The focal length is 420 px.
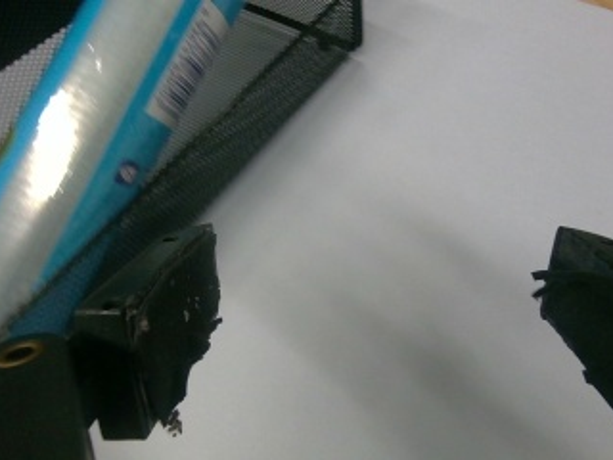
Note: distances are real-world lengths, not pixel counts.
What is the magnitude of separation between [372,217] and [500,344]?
0.095m

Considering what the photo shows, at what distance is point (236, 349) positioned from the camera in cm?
21.6

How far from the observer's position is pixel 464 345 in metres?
0.197

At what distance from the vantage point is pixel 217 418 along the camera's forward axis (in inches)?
7.96

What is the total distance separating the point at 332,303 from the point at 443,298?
0.190 ft

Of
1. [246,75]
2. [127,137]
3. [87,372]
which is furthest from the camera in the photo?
[246,75]

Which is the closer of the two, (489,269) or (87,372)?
(87,372)

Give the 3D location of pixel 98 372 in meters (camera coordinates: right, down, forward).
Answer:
(-0.033, 0.023, 0.069)

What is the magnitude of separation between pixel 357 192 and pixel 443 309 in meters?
0.085

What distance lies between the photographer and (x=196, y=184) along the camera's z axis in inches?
9.91

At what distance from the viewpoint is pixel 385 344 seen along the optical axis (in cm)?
20.4

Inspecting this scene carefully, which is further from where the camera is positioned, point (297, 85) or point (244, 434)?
point (297, 85)

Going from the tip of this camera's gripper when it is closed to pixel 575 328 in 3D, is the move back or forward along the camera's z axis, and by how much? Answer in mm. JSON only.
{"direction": "back", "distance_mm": 27}

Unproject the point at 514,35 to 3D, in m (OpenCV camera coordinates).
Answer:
(0.151, -0.142, 0.290)

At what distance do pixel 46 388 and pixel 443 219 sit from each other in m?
0.209

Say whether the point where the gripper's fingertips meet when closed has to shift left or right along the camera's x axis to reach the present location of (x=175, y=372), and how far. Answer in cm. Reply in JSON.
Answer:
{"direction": "left", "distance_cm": 4.2}

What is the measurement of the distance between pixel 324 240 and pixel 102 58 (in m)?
0.137

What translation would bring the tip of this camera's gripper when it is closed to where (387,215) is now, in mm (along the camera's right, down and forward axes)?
(30, -17, 127)

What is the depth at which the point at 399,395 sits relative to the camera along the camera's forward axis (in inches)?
7.56

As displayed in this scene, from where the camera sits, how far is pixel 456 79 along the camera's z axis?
11.00 inches

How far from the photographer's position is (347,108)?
11.13 inches

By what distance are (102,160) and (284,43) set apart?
197 millimetres

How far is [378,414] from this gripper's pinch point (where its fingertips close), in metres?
0.111

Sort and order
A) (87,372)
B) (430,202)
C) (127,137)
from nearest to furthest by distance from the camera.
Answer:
(87,372), (127,137), (430,202)

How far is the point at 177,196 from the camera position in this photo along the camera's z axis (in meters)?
0.243

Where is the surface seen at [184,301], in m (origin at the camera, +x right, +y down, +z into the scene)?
(-0.023, 0.014, 0.083)

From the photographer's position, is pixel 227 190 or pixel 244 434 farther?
pixel 227 190
